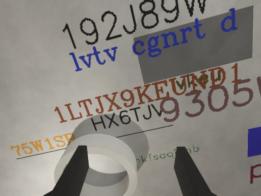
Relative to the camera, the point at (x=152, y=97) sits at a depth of 16.6 centimetres.
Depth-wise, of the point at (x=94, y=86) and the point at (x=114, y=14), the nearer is the point at (x=114, y=14).
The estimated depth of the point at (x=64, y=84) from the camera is 16.1 centimetres.
